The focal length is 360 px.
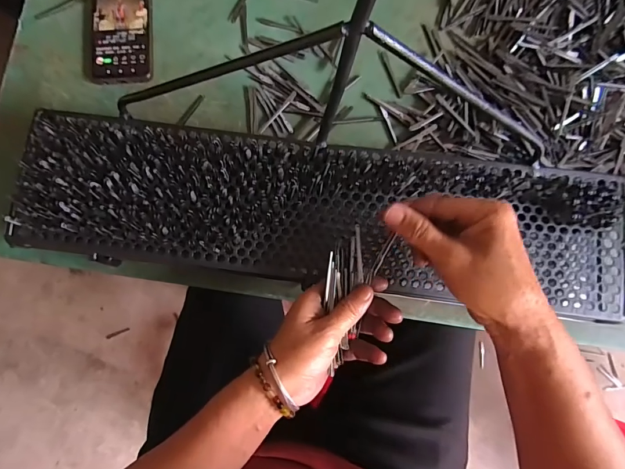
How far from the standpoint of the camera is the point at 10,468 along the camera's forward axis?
34.28 inches

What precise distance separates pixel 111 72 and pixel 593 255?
567mm

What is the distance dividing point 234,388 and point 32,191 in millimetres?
267

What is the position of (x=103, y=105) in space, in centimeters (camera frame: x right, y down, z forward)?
(-26.5, -16.0, 43.0)

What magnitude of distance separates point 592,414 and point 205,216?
12.83 inches

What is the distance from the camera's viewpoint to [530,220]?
15.13 inches

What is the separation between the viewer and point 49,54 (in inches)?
16.91

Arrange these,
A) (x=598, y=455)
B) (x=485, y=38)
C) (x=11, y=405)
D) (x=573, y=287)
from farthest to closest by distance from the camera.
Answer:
(x=11, y=405) → (x=485, y=38) → (x=573, y=287) → (x=598, y=455)

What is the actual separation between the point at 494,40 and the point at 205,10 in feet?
1.211

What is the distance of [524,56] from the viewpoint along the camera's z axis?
1.577ft

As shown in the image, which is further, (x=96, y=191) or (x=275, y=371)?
(x=96, y=191)

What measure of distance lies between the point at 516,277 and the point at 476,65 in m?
0.327

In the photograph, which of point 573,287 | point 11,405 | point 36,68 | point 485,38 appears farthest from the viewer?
point 11,405

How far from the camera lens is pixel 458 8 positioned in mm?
498

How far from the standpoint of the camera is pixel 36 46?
1.403 ft

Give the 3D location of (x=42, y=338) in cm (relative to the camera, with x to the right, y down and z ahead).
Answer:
(-76.2, 29.2, 91.8)

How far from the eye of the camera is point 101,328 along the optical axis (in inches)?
36.99

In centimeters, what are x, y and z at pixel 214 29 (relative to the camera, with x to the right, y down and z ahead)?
(-13.0, -26.4, 46.4)

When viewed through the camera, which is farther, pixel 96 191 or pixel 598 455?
pixel 96 191

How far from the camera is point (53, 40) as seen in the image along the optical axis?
434 millimetres

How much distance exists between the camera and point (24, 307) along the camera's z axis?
0.939 m

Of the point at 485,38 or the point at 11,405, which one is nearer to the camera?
the point at 485,38

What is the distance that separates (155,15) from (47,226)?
0.309 m
